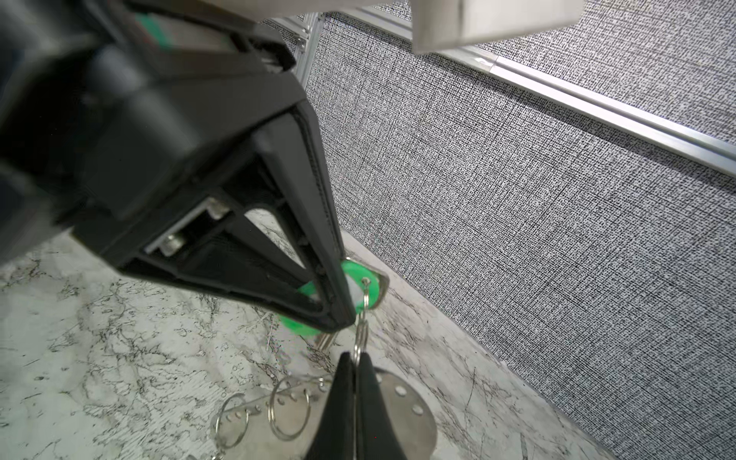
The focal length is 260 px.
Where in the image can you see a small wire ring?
(360,334)

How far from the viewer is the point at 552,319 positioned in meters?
0.532

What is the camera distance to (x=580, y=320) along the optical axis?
19.97 inches

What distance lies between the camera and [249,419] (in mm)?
294

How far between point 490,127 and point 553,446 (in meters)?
0.554

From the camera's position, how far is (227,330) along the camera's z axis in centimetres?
36.6

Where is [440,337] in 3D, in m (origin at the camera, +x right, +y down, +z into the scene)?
(0.175, 0.229, 0.538)

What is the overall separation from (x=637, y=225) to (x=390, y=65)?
575 mm

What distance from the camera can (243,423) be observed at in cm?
29.1

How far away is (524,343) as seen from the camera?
562 mm

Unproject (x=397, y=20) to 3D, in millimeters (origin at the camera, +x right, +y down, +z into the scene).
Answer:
(94, -430, 592)

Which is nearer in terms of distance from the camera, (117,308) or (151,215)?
(151,215)

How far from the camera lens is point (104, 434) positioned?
0.241 metres

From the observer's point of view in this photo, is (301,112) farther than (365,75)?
No

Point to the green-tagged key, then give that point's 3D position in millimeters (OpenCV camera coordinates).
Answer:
(355, 274), at (-1, 20, 101)

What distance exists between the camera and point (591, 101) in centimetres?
42.9

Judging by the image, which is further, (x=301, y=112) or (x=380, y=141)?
(x=380, y=141)

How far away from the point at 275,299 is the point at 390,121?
2.075ft

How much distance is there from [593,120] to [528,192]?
147 millimetres
